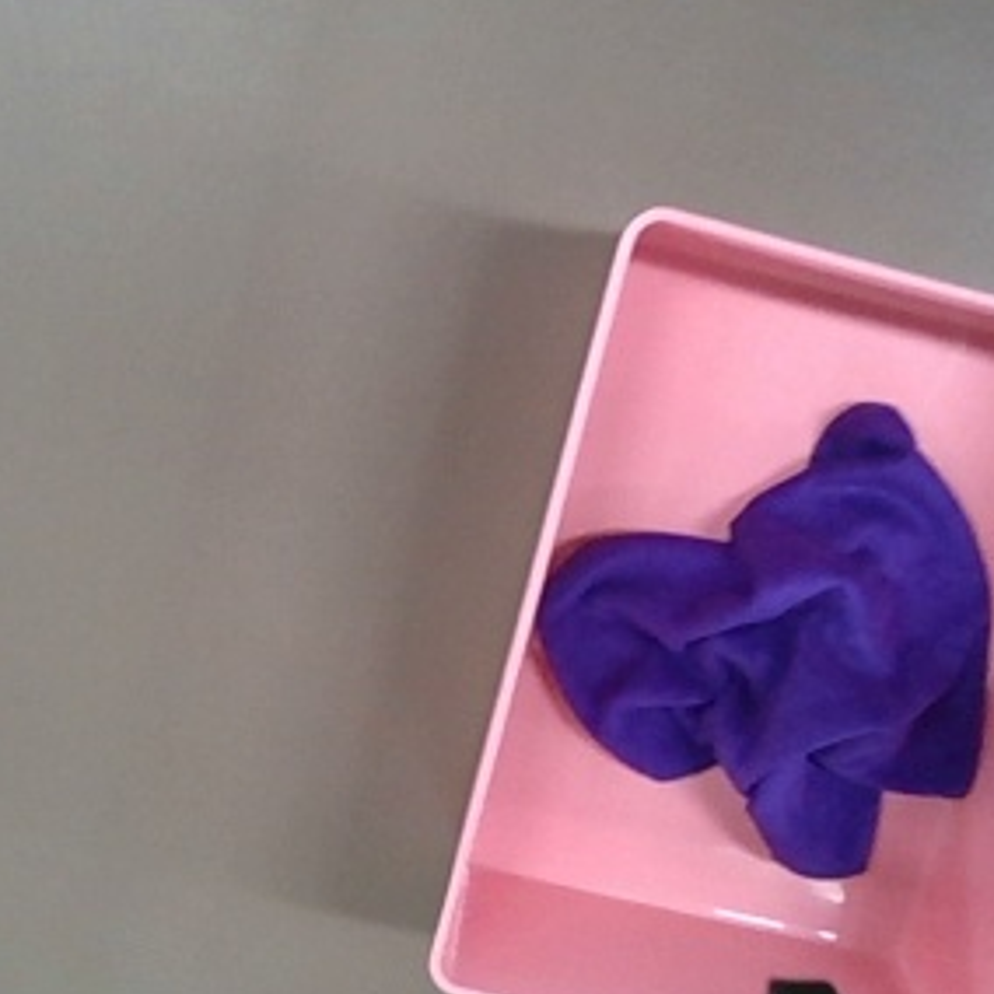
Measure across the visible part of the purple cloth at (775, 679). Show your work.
True size ≈ 18.0 cm
Edge pixels: (619, 759), (985, 574)
Apparent size = √((985 − 619)² + (759 − 574)²) = 410 px
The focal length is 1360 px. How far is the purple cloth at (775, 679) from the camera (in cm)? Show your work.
Distance = focal length × true size / apparent size = 1360 × 18.0 / 410 = 59.7 cm
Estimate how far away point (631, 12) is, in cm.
55.5
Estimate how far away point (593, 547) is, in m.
0.605
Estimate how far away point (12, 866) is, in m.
0.635
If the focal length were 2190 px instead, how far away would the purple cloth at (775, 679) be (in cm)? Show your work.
Distance = focal length × true size / apparent size = 2190 × 18.0 / 410 = 96.1 cm
